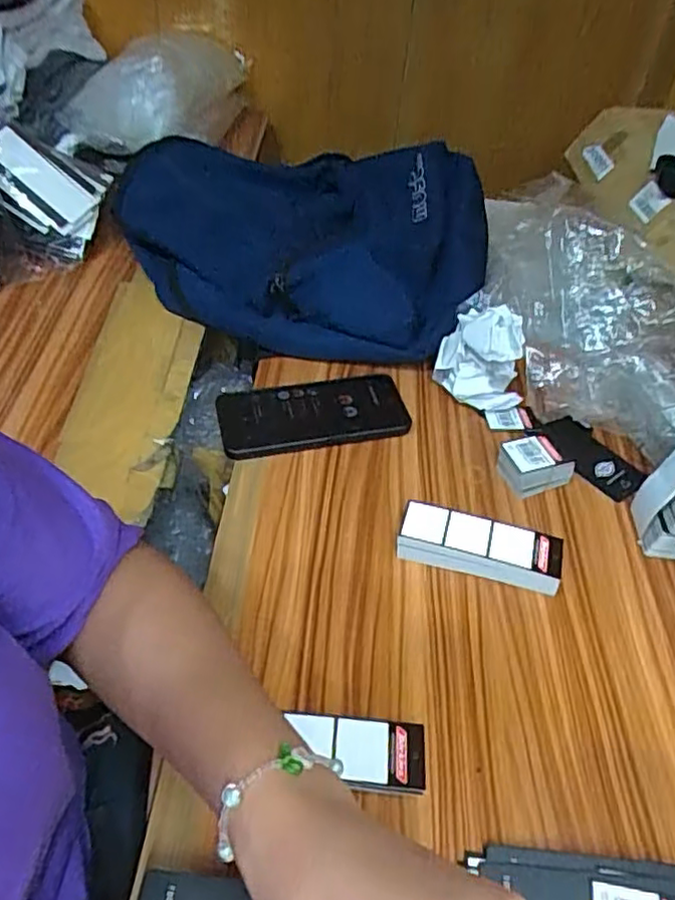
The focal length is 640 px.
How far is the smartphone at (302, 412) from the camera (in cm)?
58.9
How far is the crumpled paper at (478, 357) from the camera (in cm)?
59.9
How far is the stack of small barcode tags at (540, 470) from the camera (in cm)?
55.0
